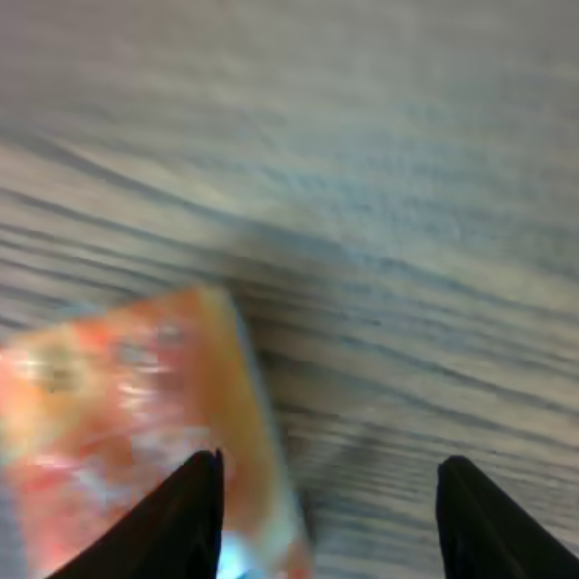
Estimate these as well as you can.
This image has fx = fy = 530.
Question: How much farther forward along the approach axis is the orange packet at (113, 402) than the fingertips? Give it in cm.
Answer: 1.2 cm

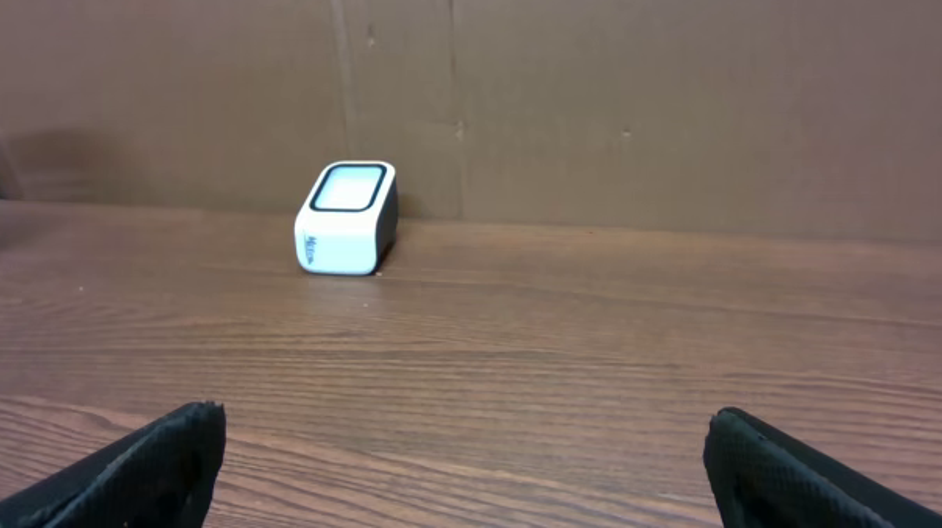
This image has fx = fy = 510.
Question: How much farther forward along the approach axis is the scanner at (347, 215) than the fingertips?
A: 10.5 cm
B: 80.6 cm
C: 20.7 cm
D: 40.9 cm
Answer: D

